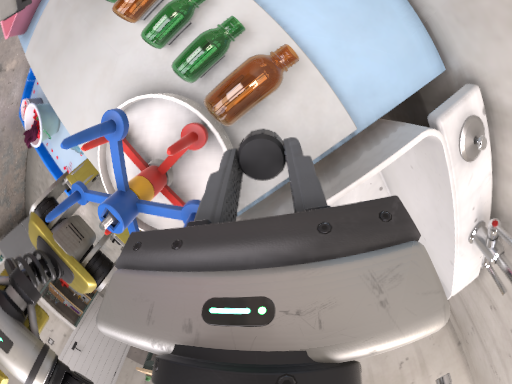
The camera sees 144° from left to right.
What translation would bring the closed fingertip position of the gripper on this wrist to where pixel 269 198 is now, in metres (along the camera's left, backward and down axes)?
(-0.019, -0.206, 0.039)

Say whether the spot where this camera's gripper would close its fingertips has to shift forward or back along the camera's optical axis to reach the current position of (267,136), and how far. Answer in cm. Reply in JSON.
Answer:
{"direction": "back", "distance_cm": 1.9}

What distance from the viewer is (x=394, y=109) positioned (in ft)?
1.471

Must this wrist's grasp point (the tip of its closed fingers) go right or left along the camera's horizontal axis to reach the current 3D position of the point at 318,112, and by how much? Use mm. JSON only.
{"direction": "right", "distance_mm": 70}

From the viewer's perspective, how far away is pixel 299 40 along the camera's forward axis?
19.2 cm

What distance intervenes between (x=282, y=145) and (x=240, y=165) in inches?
1.26

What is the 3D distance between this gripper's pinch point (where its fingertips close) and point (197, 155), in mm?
126

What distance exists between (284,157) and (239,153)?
0.101 feet

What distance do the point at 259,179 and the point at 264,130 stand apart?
0.035m

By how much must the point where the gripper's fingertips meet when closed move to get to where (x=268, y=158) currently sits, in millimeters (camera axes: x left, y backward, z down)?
(-3, 14, 5)

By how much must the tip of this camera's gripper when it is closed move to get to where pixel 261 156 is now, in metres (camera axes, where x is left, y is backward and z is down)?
(0.001, 0.014, 0.004)

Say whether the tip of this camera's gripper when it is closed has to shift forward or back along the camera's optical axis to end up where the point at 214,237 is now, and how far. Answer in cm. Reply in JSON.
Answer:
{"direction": "back", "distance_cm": 8.4}

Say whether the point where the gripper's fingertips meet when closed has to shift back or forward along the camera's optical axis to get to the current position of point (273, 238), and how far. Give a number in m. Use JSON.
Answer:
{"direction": "back", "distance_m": 0.089}

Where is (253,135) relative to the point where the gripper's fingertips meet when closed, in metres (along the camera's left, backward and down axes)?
(0.007, 0.017, -0.010)

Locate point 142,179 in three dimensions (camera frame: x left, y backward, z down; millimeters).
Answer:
(130, -207, -14)

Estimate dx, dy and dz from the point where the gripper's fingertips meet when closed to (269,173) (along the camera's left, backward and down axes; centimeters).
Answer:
(-0.4, 0.9, 1.5)

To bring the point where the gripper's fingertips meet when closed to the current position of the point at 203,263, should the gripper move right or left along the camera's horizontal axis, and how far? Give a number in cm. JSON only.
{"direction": "left", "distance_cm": 2.1}

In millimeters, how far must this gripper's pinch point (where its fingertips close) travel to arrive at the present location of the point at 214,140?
108

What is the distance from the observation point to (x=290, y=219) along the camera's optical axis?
0.213 feet

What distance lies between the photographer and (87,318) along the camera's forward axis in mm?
1856
